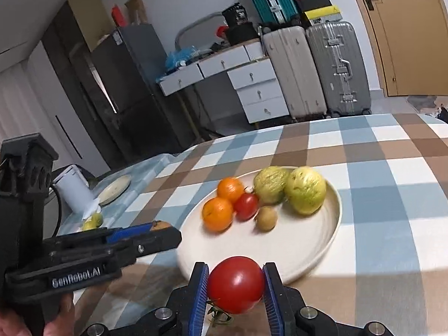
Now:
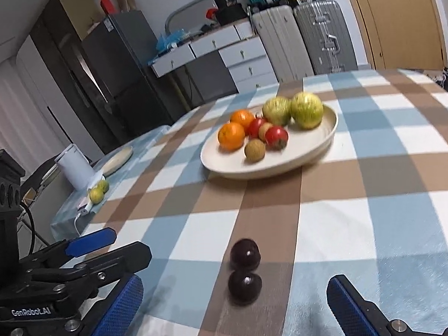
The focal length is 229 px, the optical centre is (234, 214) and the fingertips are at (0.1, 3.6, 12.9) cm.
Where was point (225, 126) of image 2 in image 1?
[210, 202]
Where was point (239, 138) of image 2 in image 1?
[225, 218]
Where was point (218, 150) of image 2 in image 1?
[201, 231]
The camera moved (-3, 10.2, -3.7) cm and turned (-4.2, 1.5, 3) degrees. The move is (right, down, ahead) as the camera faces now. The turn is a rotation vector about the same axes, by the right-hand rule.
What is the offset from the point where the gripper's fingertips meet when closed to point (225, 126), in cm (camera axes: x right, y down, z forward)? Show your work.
In image 1: (210, 202)
Lens distortion: too large to triangulate
Estimated depth ≈ 33.4 cm
Right of the camera ≈ -1.4 cm
Down from the camera ≈ -13.6 cm
From the fingertips = (right, down, depth) - fingertips = (-1.4, -13.6, 33.4) - (0.1, 3.6, 12.9) = (-1.5, -17.2, 20.5) cm
Would the fingertips close on that exact spot? no
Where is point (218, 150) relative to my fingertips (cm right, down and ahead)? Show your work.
In image 1: (201, 231)
Lens distortion: small
Corrected for the turn = (201, 231) rotated by (4.2, -1.5, -3) degrees = (195, 216)
Shift in y = 216 - 150 = 66 px
Pixels from centre = 216 - 214 = 2 px
Depth = (focal length × move down - pixels from centre × move ahead) / shift = (229 × 10.2 - 2 × (-3.7)) / 66 = (2335.8 - (-7.4)) / 66 = 2343.2 / 66 = 35.5 cm
Right of the camera ≈ -2.5 cm
Down from the camera ≈ -10.2 cm
From the fingertips = (right, down, depth) - fingertips = (-2.5, -10.2, 35.5) - (0.1, 3.6, 12.9) = (-2.6, -13.8, 22.6) cm
Would the fingertips close on that exact spot? no
